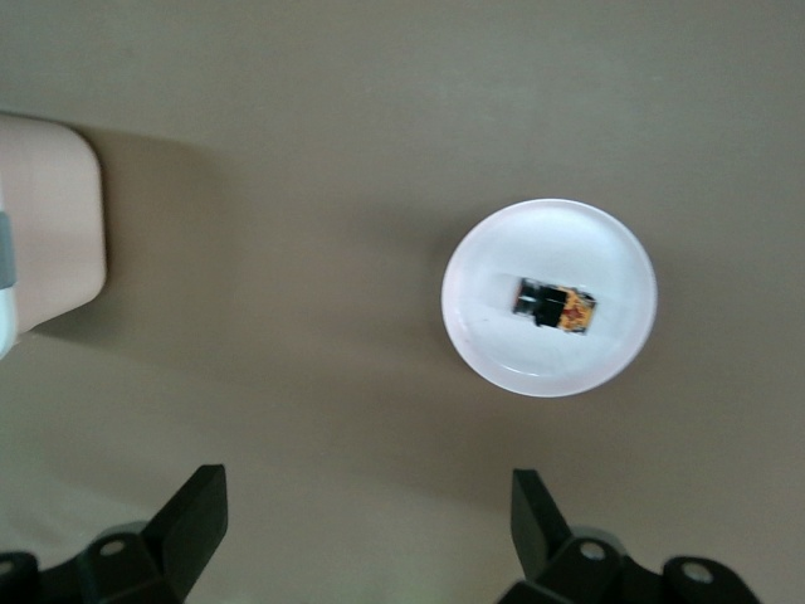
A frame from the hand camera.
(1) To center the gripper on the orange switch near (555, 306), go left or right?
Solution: right
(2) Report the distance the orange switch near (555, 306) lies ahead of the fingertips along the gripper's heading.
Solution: 0.265 m
